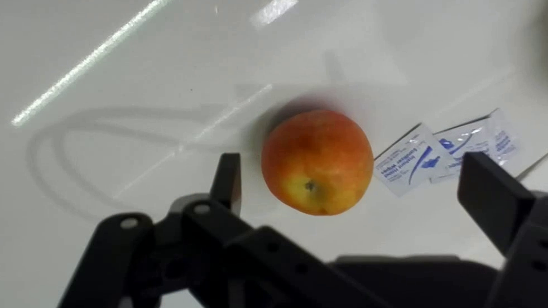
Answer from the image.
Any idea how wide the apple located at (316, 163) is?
Approx. 0.075 metres
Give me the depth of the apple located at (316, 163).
Approx. 0.258 metres
